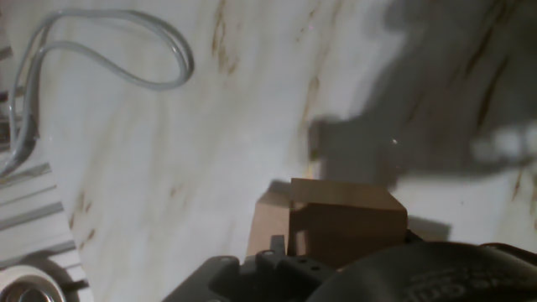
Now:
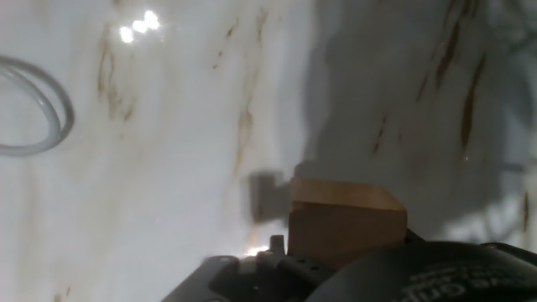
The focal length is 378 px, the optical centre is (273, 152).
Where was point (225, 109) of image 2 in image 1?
[300, 74]
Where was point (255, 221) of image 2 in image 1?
[310, 160]
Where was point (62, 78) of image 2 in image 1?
[188, 37]
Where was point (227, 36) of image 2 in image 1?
[309, 16]
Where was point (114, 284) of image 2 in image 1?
[210, 185]
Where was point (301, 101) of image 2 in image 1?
[358, 74]
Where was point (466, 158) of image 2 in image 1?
[477, 134]
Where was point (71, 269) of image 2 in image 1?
[183, 171]
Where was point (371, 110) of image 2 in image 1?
[410, 88]
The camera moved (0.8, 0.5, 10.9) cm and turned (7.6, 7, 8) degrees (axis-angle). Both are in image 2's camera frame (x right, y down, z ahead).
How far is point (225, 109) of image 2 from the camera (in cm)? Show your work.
Match in image 1: (300, 74)
Lens distortion: small
Corrected for the turn = (300, 74) rotated by (-7.6, -7, -8) degrees = (246, 125)
Disparity in x = 246 − 225 = 21 px
Pixels from centre = 246 − 273 = -27 px
Depth = (focal length × move right − pixels from centre × move ahead) / disparity = (378 × 0.8 − (-27) × 10.9) / 21 = (302.4 − (-294.3)) / 21 = 596.7 / 21 = 28.4 cm
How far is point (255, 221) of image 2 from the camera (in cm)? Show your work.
Match in image 1: (310, 160)
Lens distortion: small
Corrected for the turn = (310, 160) rotated by (-7.6, -7, -8) degrees = (268, 208)
Disparity in x = 268 − 255 = 13 px
Pixels from centre = 268 − 273 = -5 px
Depth = (focal length × move right − pixels from centre × move ahead) / disparity = (378 × 0.8 − (-5) × 10.9) / 13 = (302.4 − (-54.5)) / 13 = 356.9 / 13 = 27.5 cm
